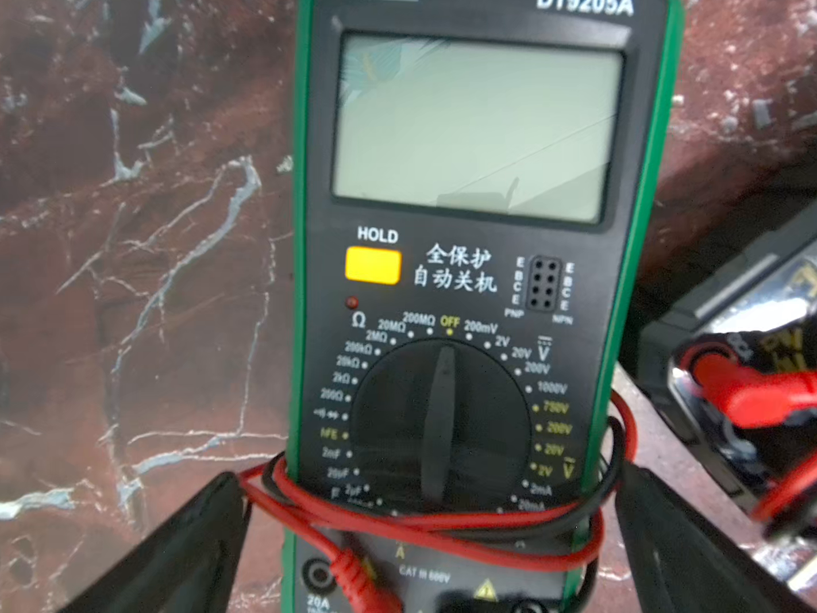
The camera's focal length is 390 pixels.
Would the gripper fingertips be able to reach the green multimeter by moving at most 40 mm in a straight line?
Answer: No.
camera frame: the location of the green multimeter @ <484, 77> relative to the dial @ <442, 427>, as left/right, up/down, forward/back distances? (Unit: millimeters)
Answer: Right 9 mm, up 74 mm, back 4 mm.
